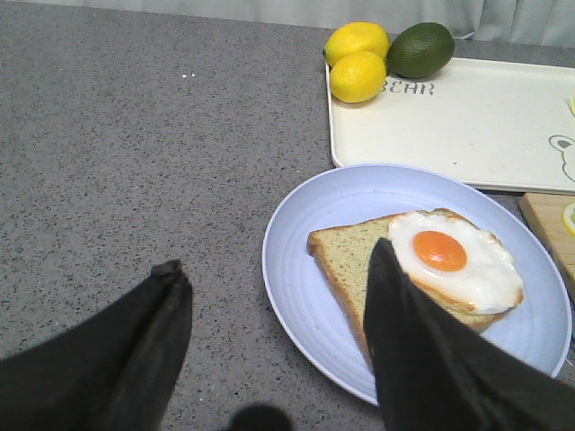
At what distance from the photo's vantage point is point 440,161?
1.534ft

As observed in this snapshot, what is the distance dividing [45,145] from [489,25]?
642 mm

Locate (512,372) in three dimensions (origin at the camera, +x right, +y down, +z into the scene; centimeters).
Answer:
(3.6, 2.8, 7.2)

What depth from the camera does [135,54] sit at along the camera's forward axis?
23.17 inches

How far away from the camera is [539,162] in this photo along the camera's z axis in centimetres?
47.9

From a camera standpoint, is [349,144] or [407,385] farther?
[349,144]

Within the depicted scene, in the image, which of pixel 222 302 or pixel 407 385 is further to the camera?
pixel 222 302

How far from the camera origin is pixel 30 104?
490mm

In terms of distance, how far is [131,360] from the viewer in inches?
3.07

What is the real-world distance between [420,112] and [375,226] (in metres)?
0.23

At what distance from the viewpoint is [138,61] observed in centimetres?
57.6

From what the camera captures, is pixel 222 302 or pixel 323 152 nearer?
pixel 222 302

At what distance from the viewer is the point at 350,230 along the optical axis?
0.36 metres

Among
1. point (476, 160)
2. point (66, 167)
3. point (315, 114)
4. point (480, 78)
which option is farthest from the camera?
point (480, 78)

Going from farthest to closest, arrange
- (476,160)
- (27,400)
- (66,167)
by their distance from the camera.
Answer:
(476,160) > (66,167) > (27,400)

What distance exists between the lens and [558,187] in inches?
17.47

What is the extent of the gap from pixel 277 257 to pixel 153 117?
0.25 meters

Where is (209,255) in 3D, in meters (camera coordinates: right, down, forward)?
(-0.064, 0.049, 0.359)

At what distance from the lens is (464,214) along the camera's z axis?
395mm

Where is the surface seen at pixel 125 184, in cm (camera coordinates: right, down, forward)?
(-15.1, -1.0, 41.1)

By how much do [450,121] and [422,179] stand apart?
6.00 inches

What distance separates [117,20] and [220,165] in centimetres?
36.7

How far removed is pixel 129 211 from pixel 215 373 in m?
0.17
